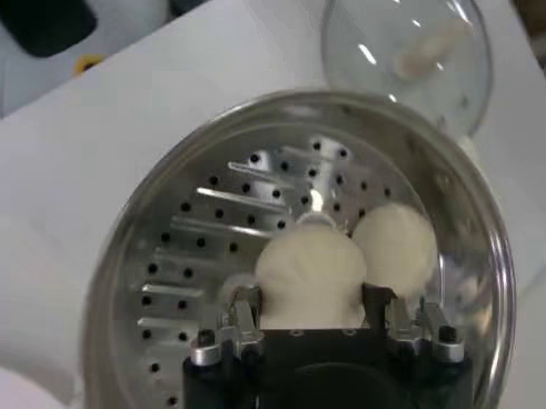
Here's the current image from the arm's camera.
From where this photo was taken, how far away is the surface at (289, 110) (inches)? Looks like 10.6 in.
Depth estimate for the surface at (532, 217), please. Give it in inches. Maybe 22.2 in.
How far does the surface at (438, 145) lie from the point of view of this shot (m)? 0.259 m from the camera.
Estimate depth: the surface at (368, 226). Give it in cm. 29.4 cm, roughly.
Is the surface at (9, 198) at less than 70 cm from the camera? yes
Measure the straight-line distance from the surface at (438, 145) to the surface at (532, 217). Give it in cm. Best guess: 43.3 cm.
